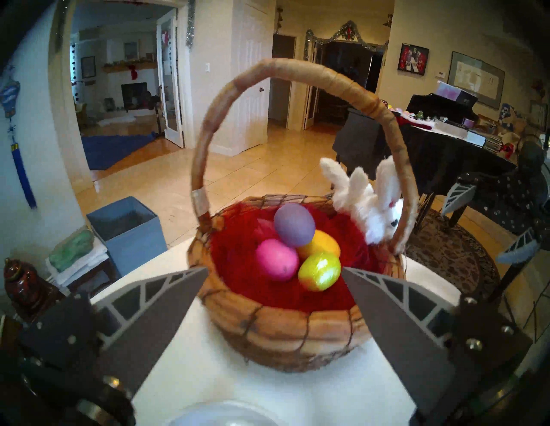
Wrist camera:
Quick check: the pink egg seen at (277, 259) wider than 4 inches?
A. Yes B. No
Answer: B.
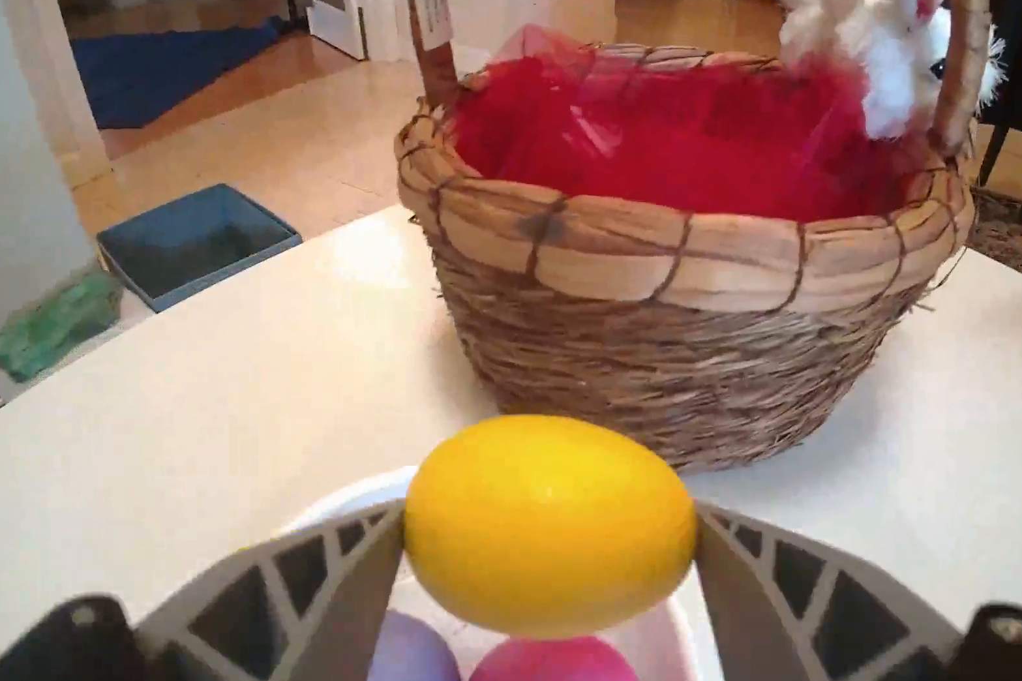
Quick check: the yellow egg seen at (548, 526) wider than 1 inch?
A. No B. Yes
Answer: B.
